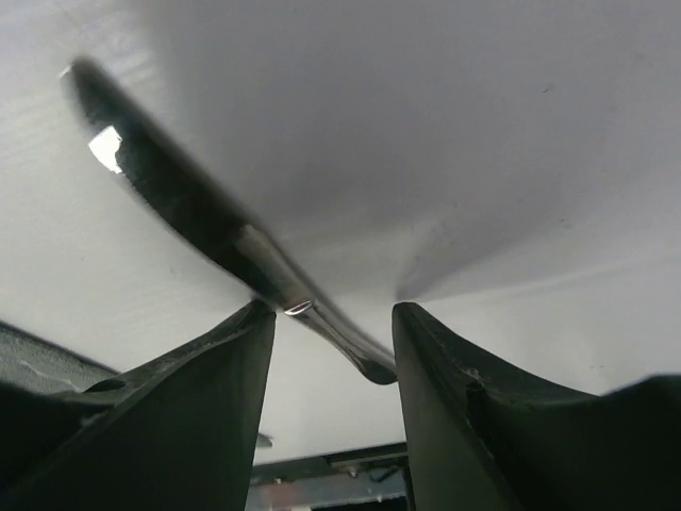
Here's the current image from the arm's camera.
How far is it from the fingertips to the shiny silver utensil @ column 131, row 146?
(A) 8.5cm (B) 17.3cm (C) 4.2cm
A
